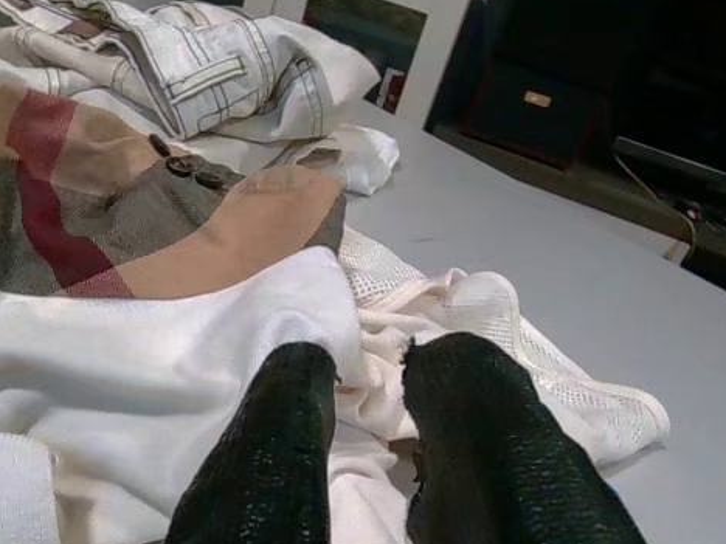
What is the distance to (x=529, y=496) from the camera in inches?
2.50

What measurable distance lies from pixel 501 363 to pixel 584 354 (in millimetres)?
320

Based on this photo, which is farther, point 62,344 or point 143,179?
point 143,179

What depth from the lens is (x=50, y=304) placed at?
0.181m

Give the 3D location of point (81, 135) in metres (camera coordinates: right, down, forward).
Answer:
(-0.100, -0.048, 0.217)

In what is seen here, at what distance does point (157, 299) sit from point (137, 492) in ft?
0.202

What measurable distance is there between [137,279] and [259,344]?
0.194ft

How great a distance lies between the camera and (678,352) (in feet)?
1.435

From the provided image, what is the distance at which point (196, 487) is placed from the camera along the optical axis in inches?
2.67

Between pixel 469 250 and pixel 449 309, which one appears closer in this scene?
pixel 449 309

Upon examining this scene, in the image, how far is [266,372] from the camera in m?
0.093

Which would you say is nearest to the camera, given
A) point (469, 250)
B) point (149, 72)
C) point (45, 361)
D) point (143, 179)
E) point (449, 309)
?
point (45, 361)

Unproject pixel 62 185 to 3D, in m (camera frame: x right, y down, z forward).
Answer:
(-0.104, -0.030, 0.210)

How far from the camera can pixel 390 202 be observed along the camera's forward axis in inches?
20.67

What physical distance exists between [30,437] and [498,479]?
14.3cm

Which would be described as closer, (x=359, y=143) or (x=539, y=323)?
(x=539, y=323)

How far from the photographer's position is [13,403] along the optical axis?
165mm

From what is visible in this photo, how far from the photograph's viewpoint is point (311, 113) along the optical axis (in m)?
0.429

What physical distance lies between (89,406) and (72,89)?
12.61 inches

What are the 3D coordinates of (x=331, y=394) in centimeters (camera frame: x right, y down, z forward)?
(-0.5, 1.9, 9.7)

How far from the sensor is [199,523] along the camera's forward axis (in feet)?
0.204

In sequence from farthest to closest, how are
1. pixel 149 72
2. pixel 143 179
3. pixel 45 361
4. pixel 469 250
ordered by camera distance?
pixel 469 250, pixel 149 72, pixel 143 179, pixel 45 361

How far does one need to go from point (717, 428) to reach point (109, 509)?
0.331 metres
